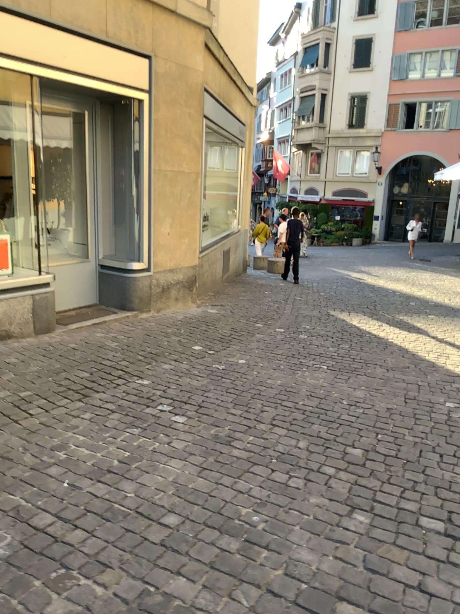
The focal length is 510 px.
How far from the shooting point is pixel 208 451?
9.16 feet

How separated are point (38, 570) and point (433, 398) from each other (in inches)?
121

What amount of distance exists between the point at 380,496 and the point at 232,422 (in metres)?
1.05

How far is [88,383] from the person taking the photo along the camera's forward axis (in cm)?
366

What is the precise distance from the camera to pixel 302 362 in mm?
4578

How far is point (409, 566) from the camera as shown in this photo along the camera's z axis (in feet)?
6.45

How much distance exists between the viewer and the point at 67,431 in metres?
2.90

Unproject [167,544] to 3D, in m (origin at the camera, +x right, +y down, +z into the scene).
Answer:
(-0.24, 0.96, 2.00)

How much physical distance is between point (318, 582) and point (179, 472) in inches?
35.7

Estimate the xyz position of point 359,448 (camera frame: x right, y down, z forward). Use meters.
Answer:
(0.76, 0.86, 2.95)

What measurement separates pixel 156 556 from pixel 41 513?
0.56 meters

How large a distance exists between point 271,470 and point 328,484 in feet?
0.99

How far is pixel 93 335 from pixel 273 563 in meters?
3.34

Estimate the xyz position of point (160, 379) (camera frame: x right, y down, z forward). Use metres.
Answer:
(-0.52, 0.60, 3.87)

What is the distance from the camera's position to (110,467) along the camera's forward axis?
2.54 m

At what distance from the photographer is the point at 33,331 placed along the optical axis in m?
4.80

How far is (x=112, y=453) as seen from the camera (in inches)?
106

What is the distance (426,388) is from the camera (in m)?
4.09
